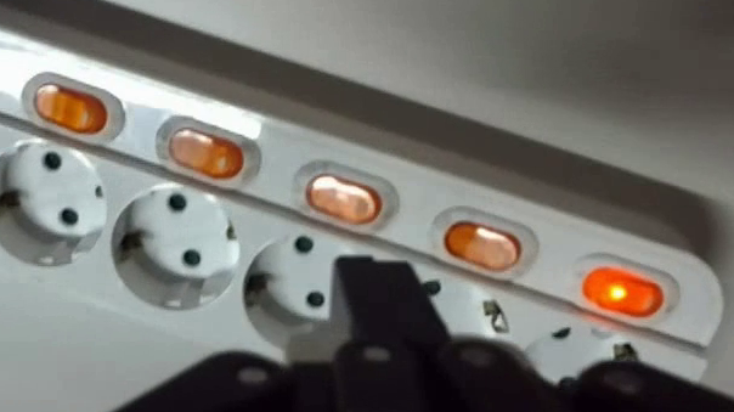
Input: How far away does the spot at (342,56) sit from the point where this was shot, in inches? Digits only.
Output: 11.2
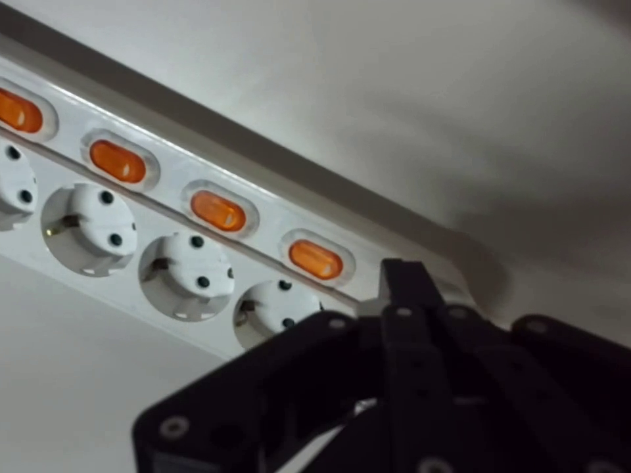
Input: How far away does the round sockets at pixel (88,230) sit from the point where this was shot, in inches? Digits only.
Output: 8.3
